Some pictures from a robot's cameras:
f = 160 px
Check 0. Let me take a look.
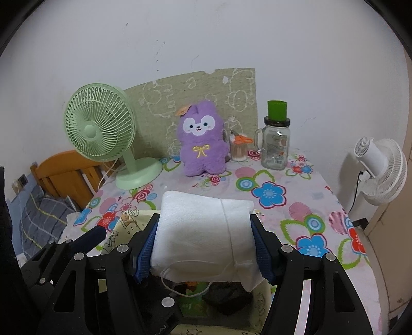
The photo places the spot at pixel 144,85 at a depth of 436 millimeters.
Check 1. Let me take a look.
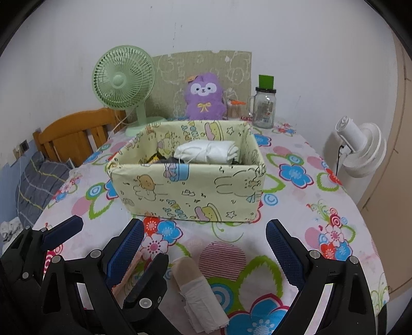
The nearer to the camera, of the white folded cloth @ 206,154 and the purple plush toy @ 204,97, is the white folded cloth.
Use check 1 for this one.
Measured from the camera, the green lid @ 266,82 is 413 millimeters away.
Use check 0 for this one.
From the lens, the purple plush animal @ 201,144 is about 414 millimeters away.
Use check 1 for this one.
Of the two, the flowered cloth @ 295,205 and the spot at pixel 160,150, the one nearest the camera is the flowered cloth @ 295,205.
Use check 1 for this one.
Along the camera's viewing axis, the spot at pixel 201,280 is 143 millimeters out.
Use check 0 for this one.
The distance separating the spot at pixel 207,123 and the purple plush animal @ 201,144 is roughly 64 millimeters.
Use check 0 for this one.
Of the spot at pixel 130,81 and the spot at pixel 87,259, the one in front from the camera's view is the spot at pixel 87,259.
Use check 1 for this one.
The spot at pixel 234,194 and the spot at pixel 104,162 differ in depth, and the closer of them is the spot at pixel 234,194.
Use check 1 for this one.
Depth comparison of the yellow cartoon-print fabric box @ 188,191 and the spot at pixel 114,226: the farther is the spot at pixel 114,226.
